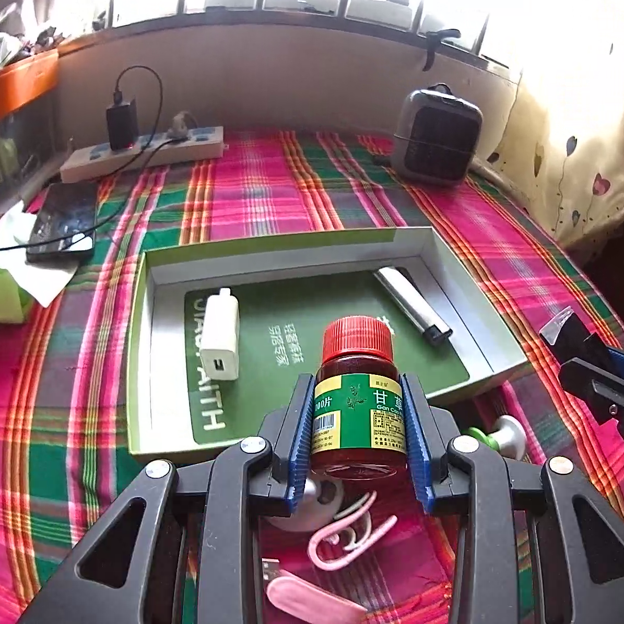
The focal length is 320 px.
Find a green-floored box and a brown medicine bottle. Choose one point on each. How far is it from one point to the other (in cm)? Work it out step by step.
Green-floored box: at (293, 283), depth ≈ 24.4 cm
Brown medicine bottle: at (357, 405), depth ≈ 9.5 cm
Gap in the image plane ≈ 6.6 cm
Depth gap = 24.4 - 9.5 = 14.9 cm
Total distance = √(gap in the image plane² + depth gap²) = √(6.6² + 14.9²) = 16.3 cm
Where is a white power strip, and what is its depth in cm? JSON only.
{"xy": [102, 158], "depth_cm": 30.1}
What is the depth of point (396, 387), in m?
0.10
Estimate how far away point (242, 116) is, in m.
0.47
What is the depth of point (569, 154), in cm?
48.2
